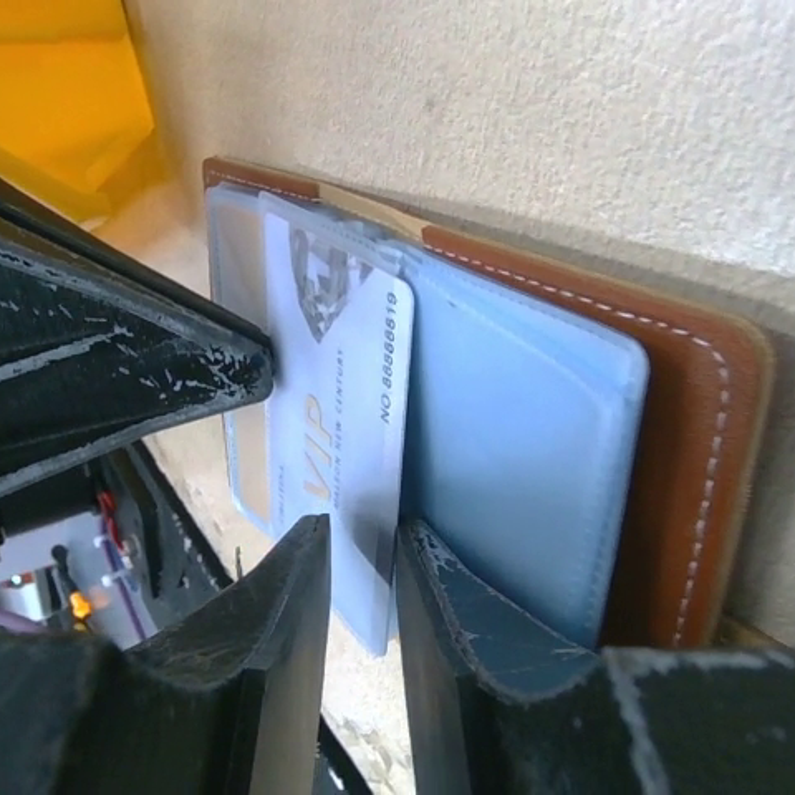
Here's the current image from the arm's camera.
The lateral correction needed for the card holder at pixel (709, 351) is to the right.
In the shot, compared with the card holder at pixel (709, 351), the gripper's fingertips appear lower.
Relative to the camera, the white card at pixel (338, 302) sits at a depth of 135 mm.
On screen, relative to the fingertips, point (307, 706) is lower.
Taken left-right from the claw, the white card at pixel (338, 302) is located 4 mm to the left.
